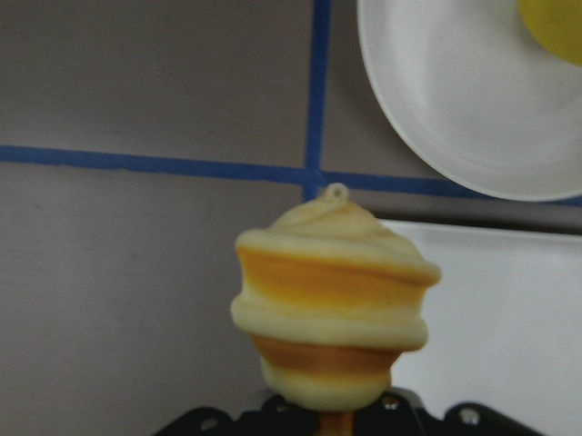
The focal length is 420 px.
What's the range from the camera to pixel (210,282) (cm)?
27.6 centimeters

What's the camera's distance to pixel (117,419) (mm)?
303 millimeters

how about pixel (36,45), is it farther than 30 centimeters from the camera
no

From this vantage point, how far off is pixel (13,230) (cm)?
26.8 centimeters

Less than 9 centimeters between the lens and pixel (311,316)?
no

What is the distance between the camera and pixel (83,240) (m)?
0.270 meters

